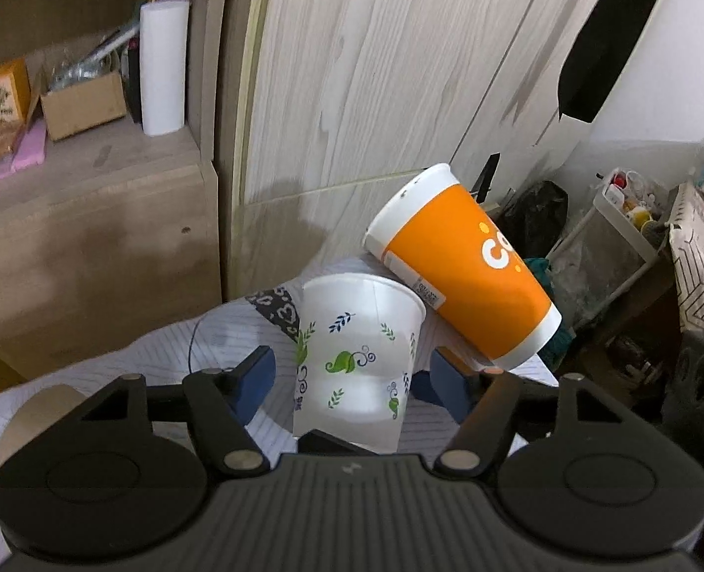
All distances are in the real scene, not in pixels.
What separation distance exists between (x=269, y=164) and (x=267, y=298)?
0.757 feet

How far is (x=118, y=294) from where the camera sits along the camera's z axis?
45.4 cm

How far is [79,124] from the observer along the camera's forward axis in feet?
1.125

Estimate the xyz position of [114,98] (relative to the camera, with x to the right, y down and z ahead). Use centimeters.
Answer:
(-30.8, -23.8, 35.8)

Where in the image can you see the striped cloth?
(226, 328)

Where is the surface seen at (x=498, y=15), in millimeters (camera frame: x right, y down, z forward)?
(194, -350, 356)

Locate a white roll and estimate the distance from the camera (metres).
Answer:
[163,68], 0.330 metres

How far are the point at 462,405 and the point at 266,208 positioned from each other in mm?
403

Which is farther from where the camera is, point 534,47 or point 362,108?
point 534,47

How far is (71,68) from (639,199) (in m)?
1.193

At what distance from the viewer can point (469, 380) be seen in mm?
107

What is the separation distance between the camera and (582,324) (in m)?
0.862

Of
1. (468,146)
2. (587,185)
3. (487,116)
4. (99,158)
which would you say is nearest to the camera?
(99,158)

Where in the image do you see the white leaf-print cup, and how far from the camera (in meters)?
[357, 358], 0.160 meters

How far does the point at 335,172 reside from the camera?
47.4 centimetres

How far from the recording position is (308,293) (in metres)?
0.183

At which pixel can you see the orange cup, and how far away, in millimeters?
(468, 269), 214 millimeters

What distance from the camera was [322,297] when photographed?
17.6 centimetres

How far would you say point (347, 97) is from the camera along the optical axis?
0.376 meters

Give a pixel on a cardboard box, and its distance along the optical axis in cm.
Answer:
(83, 106), 33.3 cm

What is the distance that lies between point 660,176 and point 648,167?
0.048m

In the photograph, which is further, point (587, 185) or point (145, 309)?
point (587, 185)
